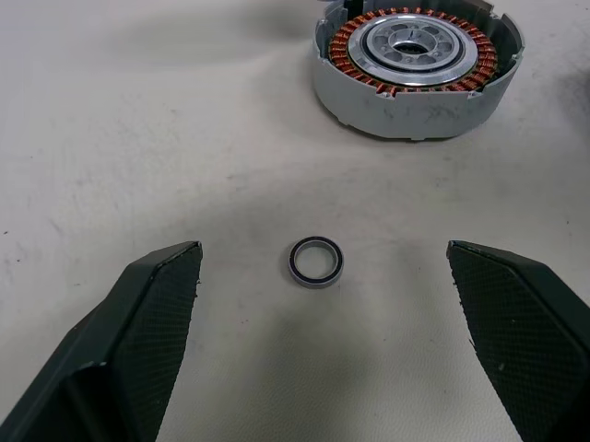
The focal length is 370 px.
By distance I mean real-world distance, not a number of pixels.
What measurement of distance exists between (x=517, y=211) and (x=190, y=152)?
5.62 inches

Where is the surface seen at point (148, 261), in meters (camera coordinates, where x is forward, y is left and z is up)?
(0.080, 0.032, -0.009)

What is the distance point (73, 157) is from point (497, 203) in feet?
0.626

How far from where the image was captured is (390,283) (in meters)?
0.129

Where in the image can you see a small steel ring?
(316,262)

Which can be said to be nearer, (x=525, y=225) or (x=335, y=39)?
(x=525, y=225)

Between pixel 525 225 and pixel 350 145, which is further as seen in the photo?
pixel 350 145

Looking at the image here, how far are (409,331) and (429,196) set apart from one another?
5.8 cm

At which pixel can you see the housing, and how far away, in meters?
(416, 63), 0.160 meters

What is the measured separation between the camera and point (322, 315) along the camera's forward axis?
124mm

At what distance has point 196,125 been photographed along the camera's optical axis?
0.592ft

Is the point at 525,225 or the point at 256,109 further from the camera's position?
the point at 256,109

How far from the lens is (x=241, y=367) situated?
116 mm

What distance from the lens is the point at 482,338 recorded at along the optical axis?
0.084 meters

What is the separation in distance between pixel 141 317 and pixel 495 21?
0.201 meters

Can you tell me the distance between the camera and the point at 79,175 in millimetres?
166

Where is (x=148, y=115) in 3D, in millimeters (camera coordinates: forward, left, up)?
(187, 75, 54)

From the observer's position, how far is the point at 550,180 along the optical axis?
5.88 inches

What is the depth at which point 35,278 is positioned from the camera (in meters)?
0.137
